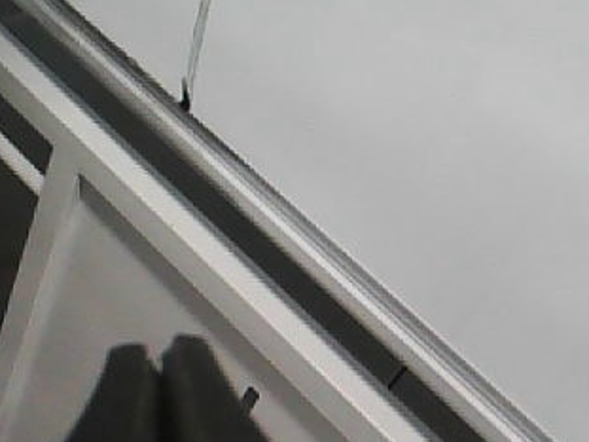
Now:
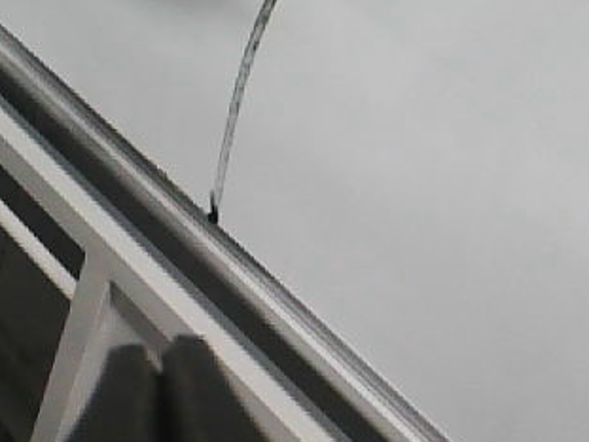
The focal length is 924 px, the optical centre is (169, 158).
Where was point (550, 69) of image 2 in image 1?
out of view
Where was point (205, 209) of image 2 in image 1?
[177, 97]
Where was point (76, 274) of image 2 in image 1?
[43, 168]
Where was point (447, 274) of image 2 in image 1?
[421, 154]
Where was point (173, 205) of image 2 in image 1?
[143, 93]
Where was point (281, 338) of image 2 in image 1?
[252, 225]
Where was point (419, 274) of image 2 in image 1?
[393, 155]
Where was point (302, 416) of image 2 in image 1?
[271, 302]
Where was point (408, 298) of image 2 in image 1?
[381, 180]
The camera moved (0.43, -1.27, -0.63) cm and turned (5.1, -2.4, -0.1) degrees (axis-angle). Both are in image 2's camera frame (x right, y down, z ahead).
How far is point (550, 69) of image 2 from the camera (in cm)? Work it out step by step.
In image 1: out of view, so can't triangulate
Depth ≈ 27.3 cm
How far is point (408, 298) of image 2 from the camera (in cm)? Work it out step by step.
In image 1: (381, 180)
Lens distortion: small
With the camera's turn undone = (381, 180) rotated by (-5.1, 2.4, 0.1) degrees = (424, 264)
Disparity in y = 264 - 298 = -34 px
Pixels from centre = 264 - 158 = 106 px
Depth = (focal length * move down - pixels from centre * move ahead) / disparity = (924 * (-1.27) - 106 * (-0.63)) / (-34) = (-1173.48 - (-66.78)) / (-34) = -1106.7 / (-34) = 32.6 cm
